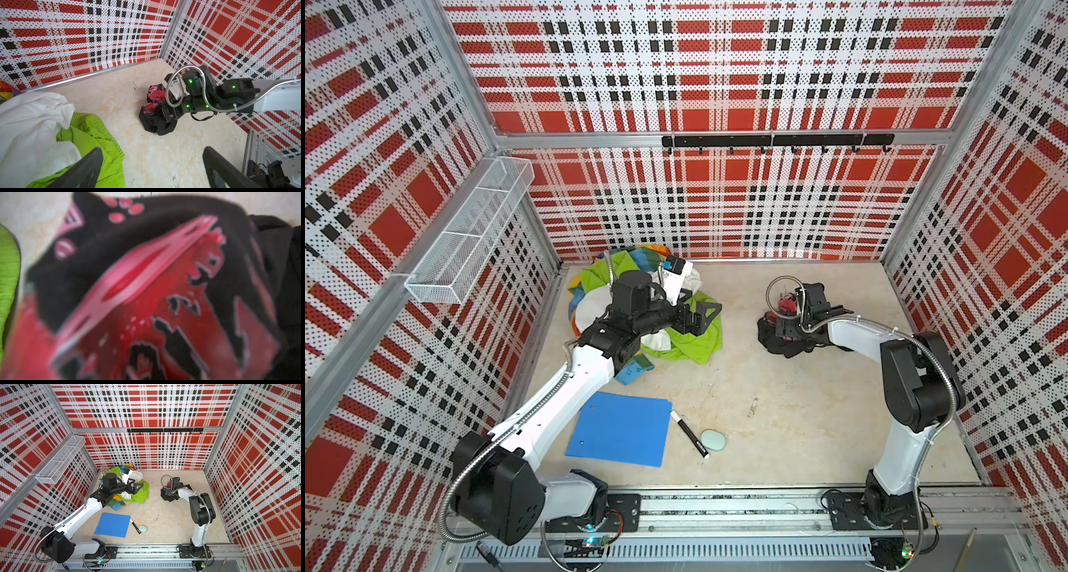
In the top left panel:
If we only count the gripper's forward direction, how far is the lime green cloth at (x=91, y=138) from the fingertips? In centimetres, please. Roughly 14.8 cm.
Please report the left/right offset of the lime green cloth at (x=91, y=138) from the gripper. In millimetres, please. 166 mm left, roughly.
